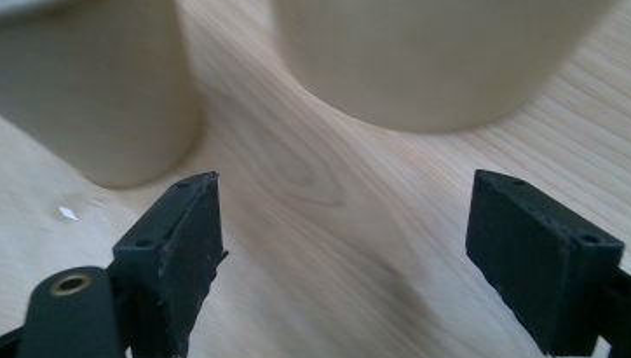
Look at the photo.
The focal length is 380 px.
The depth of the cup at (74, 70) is 8.8 cm.
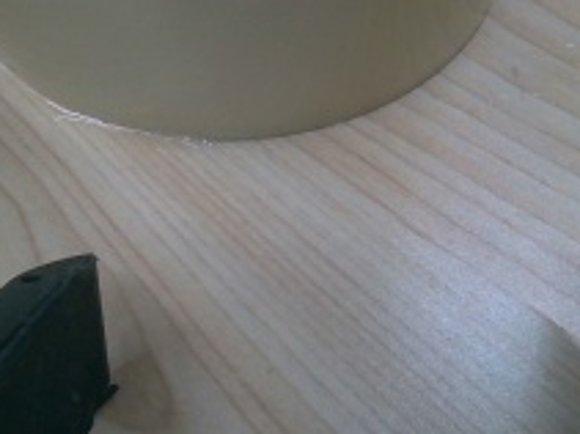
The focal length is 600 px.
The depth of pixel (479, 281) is 10.7 cm.
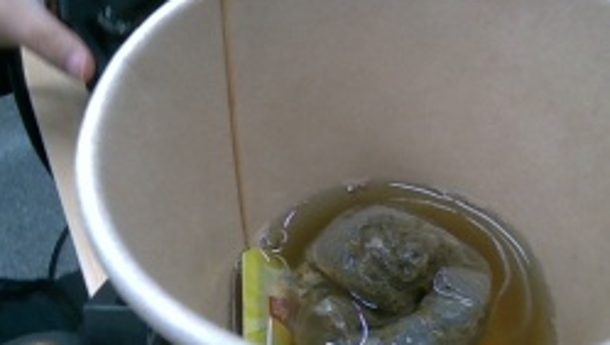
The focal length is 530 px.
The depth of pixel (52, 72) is 43.6 cm.
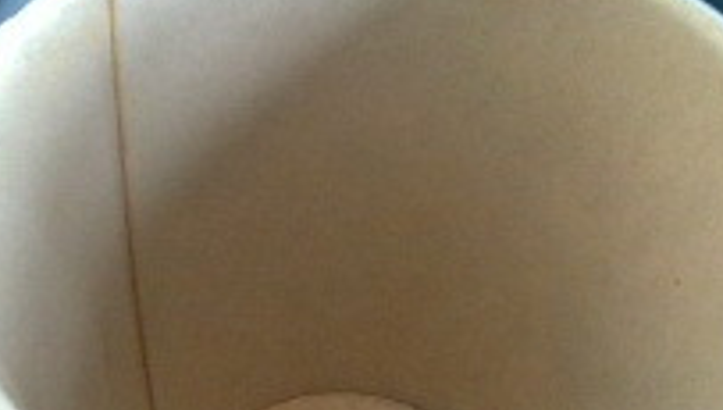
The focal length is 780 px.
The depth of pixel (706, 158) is 8.0 cm.
